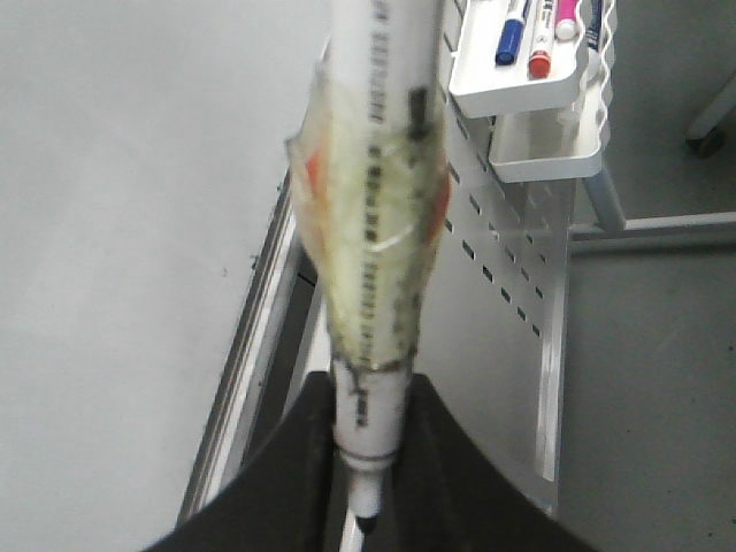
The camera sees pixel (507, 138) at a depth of 0.496m.
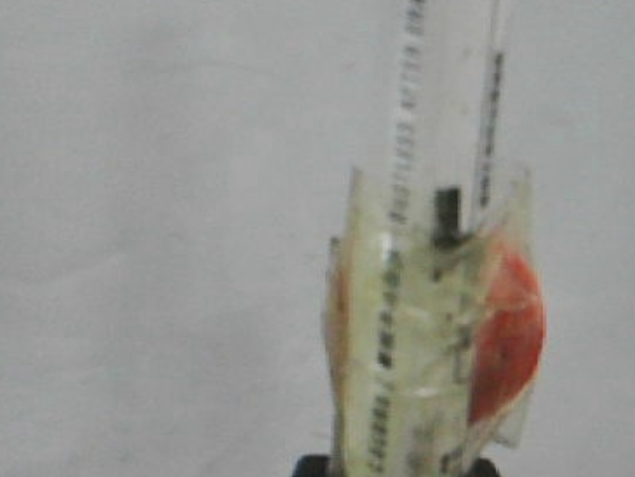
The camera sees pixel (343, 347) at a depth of 0.103m.
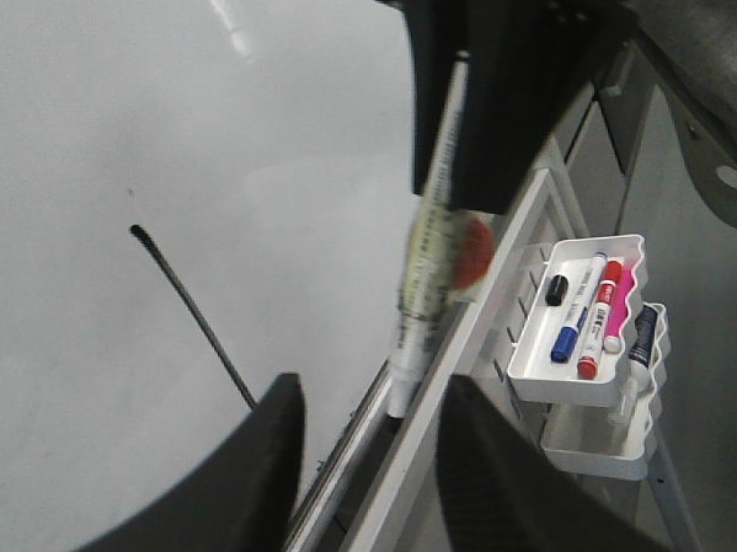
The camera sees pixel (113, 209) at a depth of 0.237m.
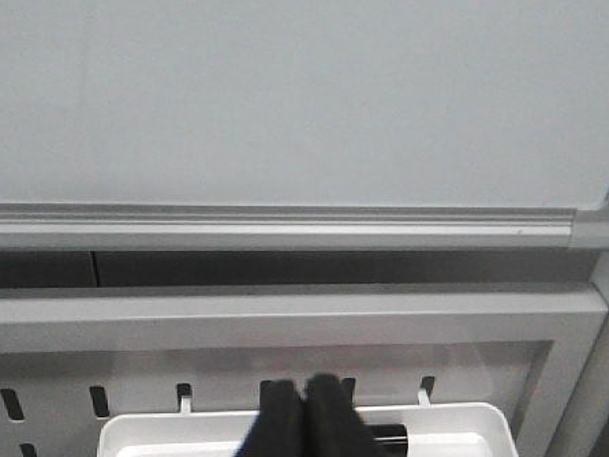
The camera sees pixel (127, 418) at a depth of 0.345m.
